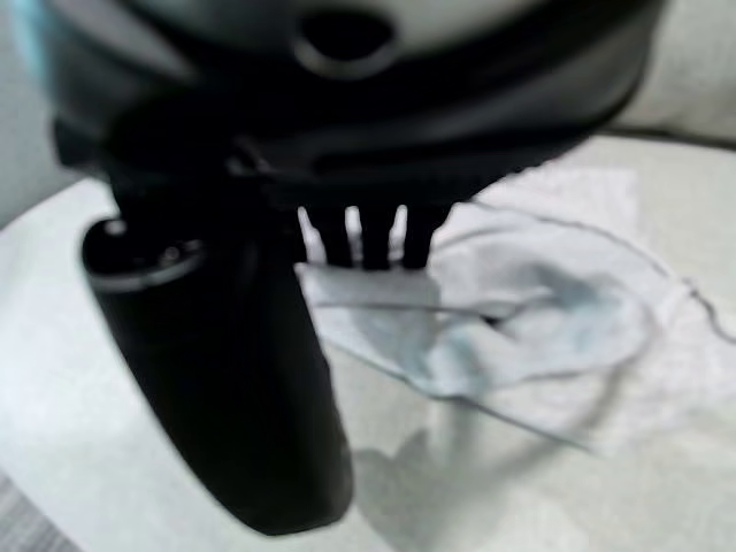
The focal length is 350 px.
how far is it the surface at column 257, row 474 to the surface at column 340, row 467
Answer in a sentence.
Between the surface at column 257, row 474 and the surface at column 340, row 467, the distance is 2.3 cm.
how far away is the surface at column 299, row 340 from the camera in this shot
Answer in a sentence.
The surface at column 299, row 340 appears at a camera distance of 6.7 cm.
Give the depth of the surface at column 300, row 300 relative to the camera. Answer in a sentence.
The range from the camera to the surface at column 300, row 300 is 6.7 cm.
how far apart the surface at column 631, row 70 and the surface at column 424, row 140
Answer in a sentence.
The real-world distance between the surface at column 631, row 70 and the surface at column 424, row 140 is approximately 3.9 cm.
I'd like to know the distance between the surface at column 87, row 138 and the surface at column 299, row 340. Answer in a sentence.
The distance from the surface at column 87, row 138 to the surface at column 299, row 340 is 4.4 cm.
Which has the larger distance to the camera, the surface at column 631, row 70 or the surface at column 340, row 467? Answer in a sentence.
In this photo, of the surface at column 631, row 70 and the surface at column 340, row 467, the more distant one is the surface at column 340, row 467.
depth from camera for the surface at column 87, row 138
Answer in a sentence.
The distance between the lens and the surface at column 87, row 138 is 4.8 cm.
